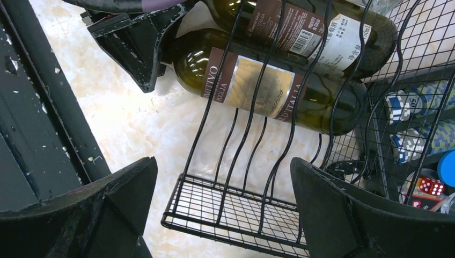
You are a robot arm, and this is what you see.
Along the tool's pointing axis, how far past the tip is the bottle near <193, 53>? A rough figure will do. Write numbers in words. -> thirteen centimetres
Forward gap along the approach axis between gripper tips and the brown label near <302, 29>? A rough figure will do. Write numbers in words. -> sixteen centimetres
Which side of the fingers is the bottle near <193, 53> on, and how far over? A rough figure will do. Write numbers in words. -> three centimetres to the left
Quick one: lateral offset from the jaws to the brown label near <302, 29>? A rough figure will do. Write numbers in words. -> eight centimetres to the right
